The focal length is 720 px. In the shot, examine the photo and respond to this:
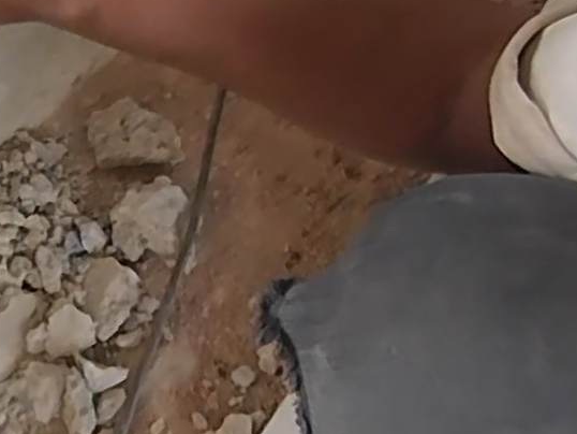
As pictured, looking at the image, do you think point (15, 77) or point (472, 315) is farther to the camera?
point (15, 77)

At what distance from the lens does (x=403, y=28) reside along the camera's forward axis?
1.097ft

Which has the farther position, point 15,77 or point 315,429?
point 15,77

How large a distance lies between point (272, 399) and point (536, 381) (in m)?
0.402

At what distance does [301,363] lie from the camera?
246mm

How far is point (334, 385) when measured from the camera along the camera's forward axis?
22.9cm

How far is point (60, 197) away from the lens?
0.604 metres

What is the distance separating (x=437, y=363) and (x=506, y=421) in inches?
0.83

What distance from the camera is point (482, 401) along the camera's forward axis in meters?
0.194

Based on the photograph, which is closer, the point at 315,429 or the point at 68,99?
the point at 315,429

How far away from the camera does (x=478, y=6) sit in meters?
0.343

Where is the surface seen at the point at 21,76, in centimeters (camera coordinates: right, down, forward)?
(-22.0, -11.7, 57.1)

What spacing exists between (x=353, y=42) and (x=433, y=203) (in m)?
0.135

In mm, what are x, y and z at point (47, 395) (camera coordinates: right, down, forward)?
(-177, 133, 513)

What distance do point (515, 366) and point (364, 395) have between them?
0.044 meters

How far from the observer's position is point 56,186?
617 millimetres

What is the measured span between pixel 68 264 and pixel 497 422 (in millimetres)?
443

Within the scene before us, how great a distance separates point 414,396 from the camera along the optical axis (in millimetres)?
205

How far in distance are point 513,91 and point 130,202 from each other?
0.371m

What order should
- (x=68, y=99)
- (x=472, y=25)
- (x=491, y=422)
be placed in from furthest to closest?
(x=68, y=99) > (x=472, y=25) > (x=491, y=422)

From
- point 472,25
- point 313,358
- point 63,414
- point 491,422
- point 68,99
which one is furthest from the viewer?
point 68,99

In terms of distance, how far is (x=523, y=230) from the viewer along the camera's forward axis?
0.208 meters

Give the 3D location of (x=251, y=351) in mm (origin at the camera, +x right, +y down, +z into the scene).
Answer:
(-32, 110, 597)
